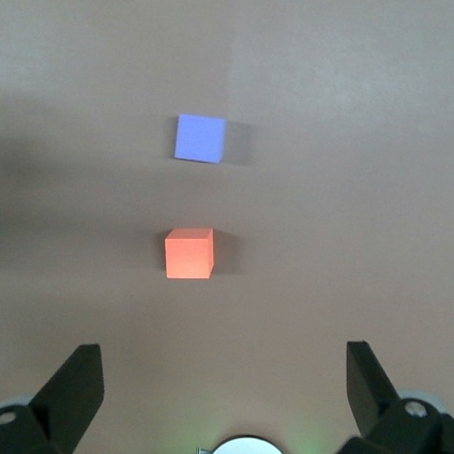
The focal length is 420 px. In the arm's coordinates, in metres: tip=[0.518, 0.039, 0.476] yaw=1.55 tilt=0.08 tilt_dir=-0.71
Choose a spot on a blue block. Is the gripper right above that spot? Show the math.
Blue block: pixel (200, 135)
Where the gripper would land: (258, 181)
Gap right in the image ≈ -0.077 m
Gap up in the image ≈ 0.072 m
Image right, in the arm's axes = (cos(yaw), sin(yaw)) = (cos(1.55), sin(1.55)) = (0.021, 1.000)
Image up, in the arm's axes = (-sin(yaw), cos(yaw)) = (-1.000, 0.021)
Move = gap right · image right + gap up · image up = -0.077 · (0.021, 1.000) + 0.072 · (-1.000, 0.021) = (-0.074, -0.075) m
New position = tip + move = (0.518, 0.039) + (-0.074, -0.075) = (0.444, -0.036) m
Distance to move = √((-0.074)² + (-0.075)²) = 0.105 m
Lined up (within 0.02 m)? 0.105 ≥ 0.02, so no
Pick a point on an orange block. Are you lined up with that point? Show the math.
Orange block: pixel (188, 247)
Where the gripper would land: (258, 181)
Gap right in the image ≈ -0.099 m
Gap up in the image ≈ -0.088 m
Image right, in the arm's axes = (cos(yaw), sin(yaw)) = (cos(1.55), sin(1.55)) = (0.021, 1.000)
Image up, in the arm's axes = (-sin(yaw), cos(yaw)) = (-1.000, 0.021)
Move = gap right · image right + gap up · image up = -0.099 · (0.021, 1.000) + (-0.088) · (-1.000, 0.021) = (0.086, -0.101) m
New position = tip + move = (0.518, 0.039) + (0.086, -0.101) = (0.604, -0.062) m
Distance to move = √(0.086² + (-0.101)²) = 0.133 m
Lined up (within 0.02 m)? 0.133 ≥ 0.02, so no
